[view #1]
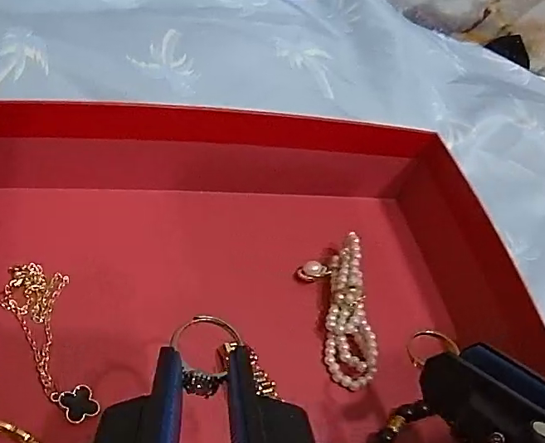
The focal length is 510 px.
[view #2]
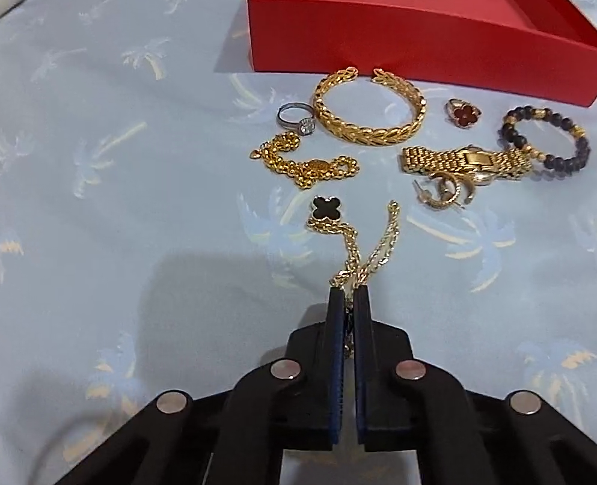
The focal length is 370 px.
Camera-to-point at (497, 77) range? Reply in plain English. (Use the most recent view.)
Approximately 0.185 meters.

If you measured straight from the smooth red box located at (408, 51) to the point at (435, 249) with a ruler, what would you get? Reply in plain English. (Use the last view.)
I get 0.113 meters.

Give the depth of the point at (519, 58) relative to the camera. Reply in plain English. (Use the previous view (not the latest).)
Its depth is about 0.432 meters.

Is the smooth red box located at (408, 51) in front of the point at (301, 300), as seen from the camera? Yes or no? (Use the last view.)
No

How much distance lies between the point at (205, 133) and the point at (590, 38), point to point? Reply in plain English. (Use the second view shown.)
Roughly 0.273 meters.

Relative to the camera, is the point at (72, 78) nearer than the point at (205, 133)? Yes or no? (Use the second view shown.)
No

